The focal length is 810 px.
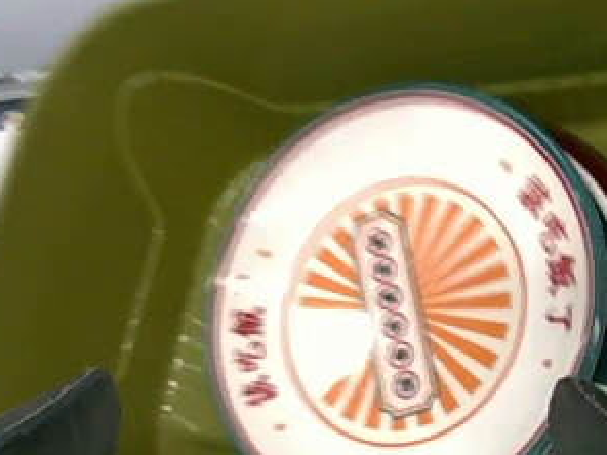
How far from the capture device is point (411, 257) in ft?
1.233

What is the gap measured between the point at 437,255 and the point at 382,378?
62 mm

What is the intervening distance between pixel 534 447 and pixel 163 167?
0.299 meters

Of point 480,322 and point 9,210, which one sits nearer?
point 480,322

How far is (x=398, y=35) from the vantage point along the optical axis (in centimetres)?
40.5

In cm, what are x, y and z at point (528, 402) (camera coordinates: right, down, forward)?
(9.1, 7.1, 31.6)

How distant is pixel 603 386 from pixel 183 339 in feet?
0.981

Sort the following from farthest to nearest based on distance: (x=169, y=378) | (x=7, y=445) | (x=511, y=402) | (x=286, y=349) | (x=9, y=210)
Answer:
(x=169, y=378) → (x=9, y=210) → (x=286, y=349) → (x=511, y=402) → (x=7, y=445)

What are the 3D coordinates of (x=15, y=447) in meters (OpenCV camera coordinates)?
(-0.039, 0.030, 0.108)

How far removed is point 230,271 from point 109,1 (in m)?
0.355

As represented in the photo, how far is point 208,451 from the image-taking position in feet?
1.592

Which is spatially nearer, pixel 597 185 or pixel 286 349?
pixel 597 185

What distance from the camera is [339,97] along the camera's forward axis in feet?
1.546

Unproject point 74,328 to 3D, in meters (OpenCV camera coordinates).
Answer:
(-0.130, 0.059, 0.468)

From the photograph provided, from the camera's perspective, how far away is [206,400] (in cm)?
50.0

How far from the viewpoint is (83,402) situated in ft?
0.438

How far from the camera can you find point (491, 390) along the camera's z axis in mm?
328

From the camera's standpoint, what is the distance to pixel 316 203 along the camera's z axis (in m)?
0.409

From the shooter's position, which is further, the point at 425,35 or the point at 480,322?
the point at 425,35

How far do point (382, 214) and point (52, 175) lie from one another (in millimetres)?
191

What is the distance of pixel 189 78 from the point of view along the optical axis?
0.483 metres

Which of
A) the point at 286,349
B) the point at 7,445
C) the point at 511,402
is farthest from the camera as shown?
the point at 286,349

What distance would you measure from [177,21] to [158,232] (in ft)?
0.447
